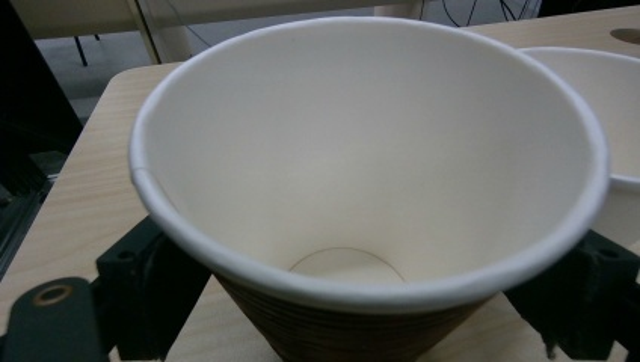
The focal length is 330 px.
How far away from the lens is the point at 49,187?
106.3cm

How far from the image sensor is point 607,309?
63 mm

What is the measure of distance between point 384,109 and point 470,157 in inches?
1.35

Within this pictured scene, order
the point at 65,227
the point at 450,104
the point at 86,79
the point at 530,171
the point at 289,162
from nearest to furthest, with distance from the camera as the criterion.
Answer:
the point at 530,171
the point at 450,104
the point at 289,162
the point at 65,227
the point at 86,79

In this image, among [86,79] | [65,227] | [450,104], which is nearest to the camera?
[450,104]

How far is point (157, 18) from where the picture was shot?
1.277 metres

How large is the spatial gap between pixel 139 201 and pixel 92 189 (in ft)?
0.120

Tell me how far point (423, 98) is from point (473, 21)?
70.66 inches

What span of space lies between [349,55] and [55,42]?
8.429 ft

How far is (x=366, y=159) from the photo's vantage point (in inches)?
5.07

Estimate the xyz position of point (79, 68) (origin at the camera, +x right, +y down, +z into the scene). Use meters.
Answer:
(-1.276, -0.598, 1.720)

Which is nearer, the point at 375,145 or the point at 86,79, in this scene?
the point at 375,145

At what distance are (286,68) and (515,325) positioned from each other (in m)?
0.140

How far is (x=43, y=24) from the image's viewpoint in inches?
48.38

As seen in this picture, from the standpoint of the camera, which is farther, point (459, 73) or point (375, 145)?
point (375, 145)

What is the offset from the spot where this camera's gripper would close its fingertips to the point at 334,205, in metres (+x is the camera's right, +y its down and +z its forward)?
(-0.003, 0.003, 0.029)

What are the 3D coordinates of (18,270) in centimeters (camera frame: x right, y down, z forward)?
(-15.2, 4.5, 16.4)

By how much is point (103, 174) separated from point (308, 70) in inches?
7.07

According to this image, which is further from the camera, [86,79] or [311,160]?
[86,79]

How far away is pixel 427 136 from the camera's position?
0.110 meters

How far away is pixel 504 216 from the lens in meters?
0.084

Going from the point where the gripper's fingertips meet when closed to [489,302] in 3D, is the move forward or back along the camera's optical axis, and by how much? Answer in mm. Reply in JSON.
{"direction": "forward", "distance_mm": 33}

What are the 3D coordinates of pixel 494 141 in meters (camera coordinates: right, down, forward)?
(0.049, -0.011, 0.091)

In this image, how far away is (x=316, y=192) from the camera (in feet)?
0.446

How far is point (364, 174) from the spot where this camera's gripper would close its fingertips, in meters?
0.023

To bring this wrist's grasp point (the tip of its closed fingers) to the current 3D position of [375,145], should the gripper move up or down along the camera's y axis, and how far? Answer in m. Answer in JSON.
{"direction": "up", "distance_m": 0.021}

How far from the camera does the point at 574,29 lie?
374 mm
